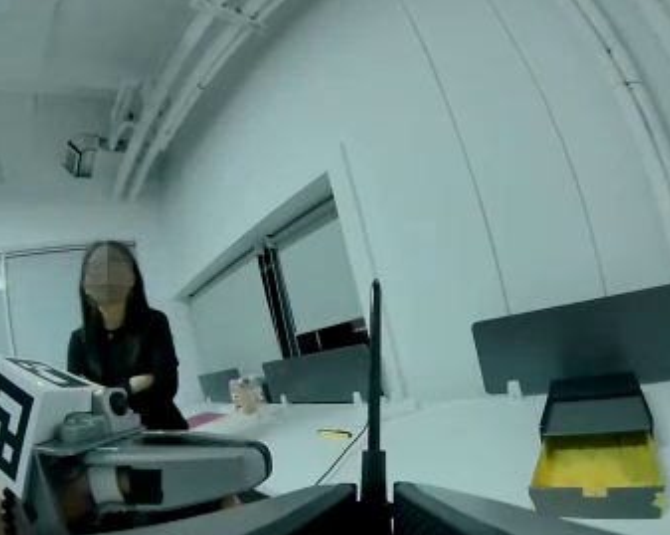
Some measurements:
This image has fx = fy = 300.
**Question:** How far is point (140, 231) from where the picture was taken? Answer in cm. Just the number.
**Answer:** 274.0

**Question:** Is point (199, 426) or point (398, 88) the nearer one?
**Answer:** point (398, 88)

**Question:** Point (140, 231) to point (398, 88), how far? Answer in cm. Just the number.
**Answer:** 265.4

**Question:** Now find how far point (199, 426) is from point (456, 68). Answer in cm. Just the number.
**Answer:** 209.7

